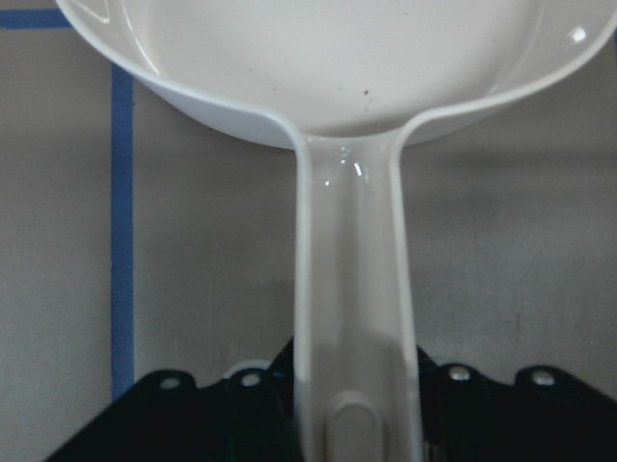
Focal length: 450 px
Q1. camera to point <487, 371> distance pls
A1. roughly 20.2 cm

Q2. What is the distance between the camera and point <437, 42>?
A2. roughly 20.8 cm

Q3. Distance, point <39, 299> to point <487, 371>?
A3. roughly 20.3 cm

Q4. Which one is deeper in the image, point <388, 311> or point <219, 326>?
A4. point <219, 326>

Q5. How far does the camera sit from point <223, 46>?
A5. roughly 20.3 cm

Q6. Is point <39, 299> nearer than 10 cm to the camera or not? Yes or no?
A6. no

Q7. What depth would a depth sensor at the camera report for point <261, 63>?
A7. roughly 20.4 cm

